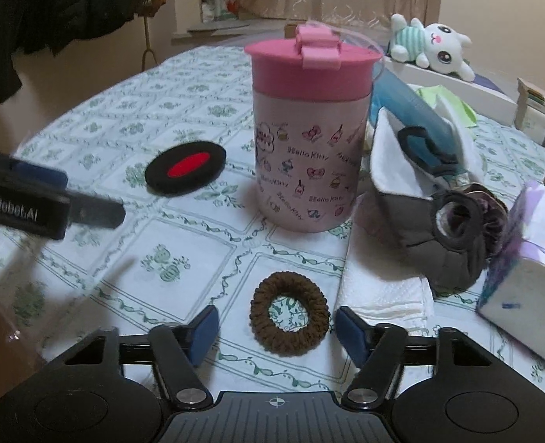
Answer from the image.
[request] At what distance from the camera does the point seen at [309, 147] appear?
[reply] about 18.5 cm
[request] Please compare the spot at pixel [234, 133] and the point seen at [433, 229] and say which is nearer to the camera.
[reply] the point seen at [433, 229]
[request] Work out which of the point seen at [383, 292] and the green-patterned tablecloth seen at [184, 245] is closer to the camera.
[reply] the point seen at [383, 292]
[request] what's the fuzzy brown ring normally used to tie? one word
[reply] Hair
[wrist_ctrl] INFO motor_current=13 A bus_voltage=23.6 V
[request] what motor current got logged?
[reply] 13 A
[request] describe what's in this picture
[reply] A gripper is over a table with a floral butterfly-pattern cover, with a fuzzy brown ring between its jaws, a tall pink container behind it and assorted items around.
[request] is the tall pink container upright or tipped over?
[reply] upright
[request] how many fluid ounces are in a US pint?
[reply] There are 16 US fluid ounces in a US pint.
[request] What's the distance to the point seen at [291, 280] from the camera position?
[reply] about 18.0 cm
